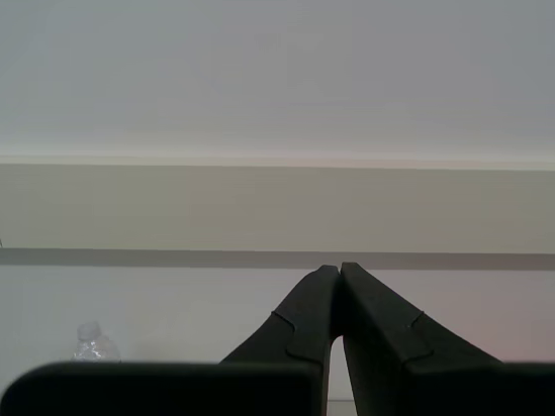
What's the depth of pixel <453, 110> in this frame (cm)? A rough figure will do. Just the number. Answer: 38
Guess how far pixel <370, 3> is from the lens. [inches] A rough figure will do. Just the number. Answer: 14
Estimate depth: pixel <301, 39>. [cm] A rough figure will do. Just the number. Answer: 37
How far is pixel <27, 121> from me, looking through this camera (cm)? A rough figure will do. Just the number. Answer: 40
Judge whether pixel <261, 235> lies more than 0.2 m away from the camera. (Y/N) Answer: Y.
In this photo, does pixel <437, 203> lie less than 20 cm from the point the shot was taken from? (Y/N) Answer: N.
